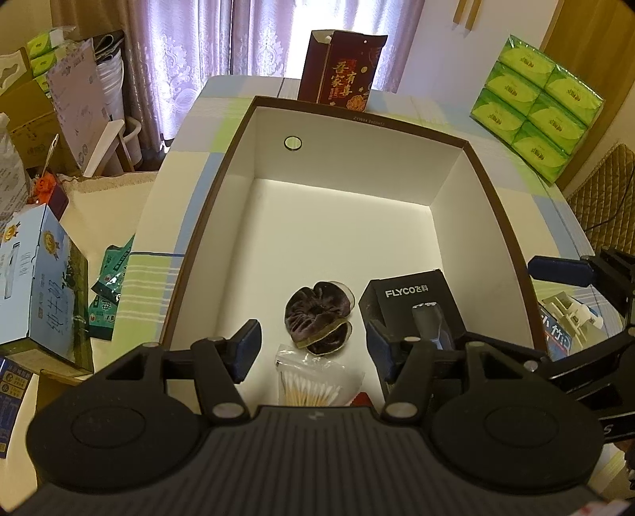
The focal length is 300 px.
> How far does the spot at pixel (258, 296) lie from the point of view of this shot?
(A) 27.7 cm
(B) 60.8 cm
(A)
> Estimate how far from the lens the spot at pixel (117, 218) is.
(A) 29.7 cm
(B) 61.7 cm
(B)
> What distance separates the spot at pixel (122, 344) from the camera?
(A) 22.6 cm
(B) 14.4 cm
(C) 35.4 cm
(A)
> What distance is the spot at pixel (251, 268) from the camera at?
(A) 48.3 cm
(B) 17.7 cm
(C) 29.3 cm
(C)
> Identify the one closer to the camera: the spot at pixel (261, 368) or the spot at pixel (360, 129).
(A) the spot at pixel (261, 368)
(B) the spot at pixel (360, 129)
(A)
